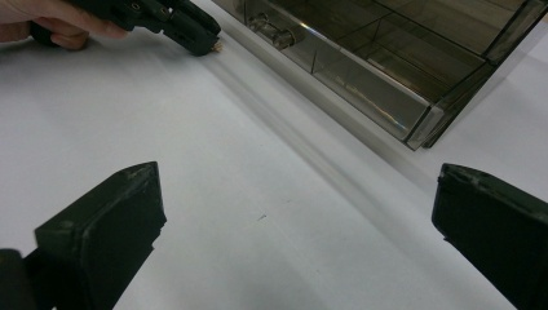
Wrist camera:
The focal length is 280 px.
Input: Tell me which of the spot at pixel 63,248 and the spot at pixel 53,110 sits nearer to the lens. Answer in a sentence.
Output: Comparing the spot at pixel 63,248 with the spot at pixel 53,110, the nearer to the camera is the spot at pixel 63,248.
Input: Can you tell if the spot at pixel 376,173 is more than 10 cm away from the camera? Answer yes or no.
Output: Yes
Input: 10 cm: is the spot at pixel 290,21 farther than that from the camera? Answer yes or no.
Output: Yes
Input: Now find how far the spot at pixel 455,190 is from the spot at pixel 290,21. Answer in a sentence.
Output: The direct distance between the spot at pixel 290,21 and the spot at pixel 455,190 works out to 13.5 cm.
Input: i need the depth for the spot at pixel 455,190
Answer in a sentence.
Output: The distance between the lens and the spot at pixel 455,190 is 8.2 cm.
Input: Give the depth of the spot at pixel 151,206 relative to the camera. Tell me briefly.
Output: The depth of the spot at pixel 151,206 is 7.7 cm.
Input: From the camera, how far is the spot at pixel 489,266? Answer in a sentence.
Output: From where the picture was taken, the spot at pixel 489,266 is about 7.4 cm away.
